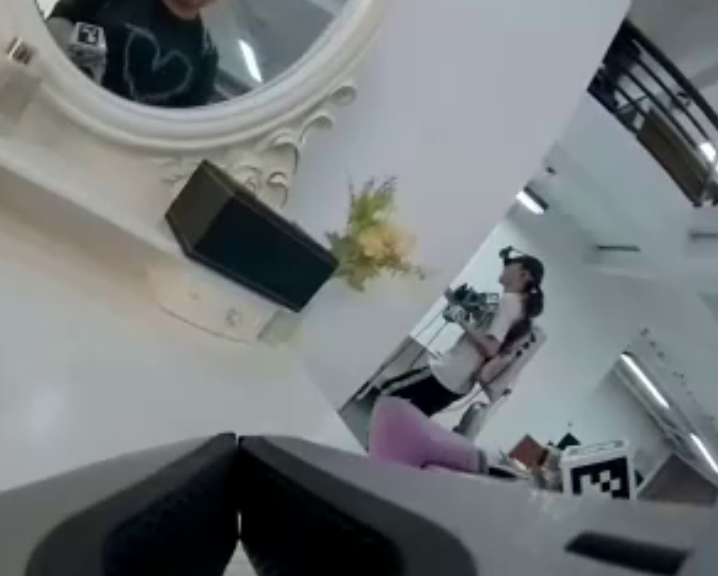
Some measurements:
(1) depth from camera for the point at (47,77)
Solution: 26.4 cm
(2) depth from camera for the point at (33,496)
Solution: 5.3 cm
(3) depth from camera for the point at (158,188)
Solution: 43.9 cm
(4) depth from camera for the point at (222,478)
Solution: 9.1 cm
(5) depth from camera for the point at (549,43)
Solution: 79.3 cm
